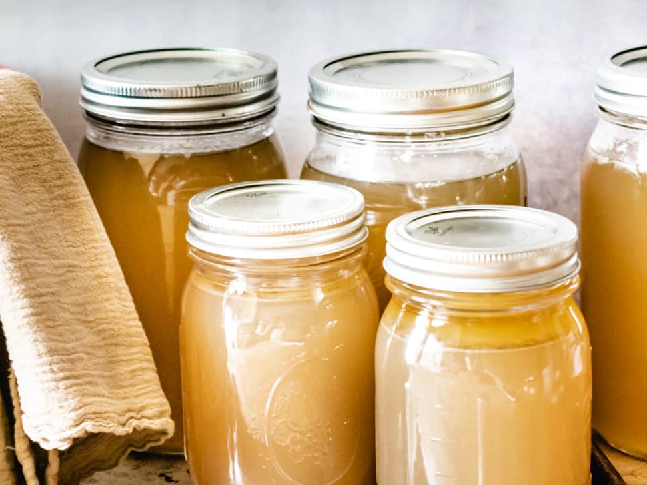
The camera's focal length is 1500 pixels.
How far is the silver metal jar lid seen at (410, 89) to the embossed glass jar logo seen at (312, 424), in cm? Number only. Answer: 14.4
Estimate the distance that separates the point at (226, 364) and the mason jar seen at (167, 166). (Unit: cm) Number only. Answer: 10.3
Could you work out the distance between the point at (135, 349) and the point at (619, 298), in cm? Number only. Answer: 21.4
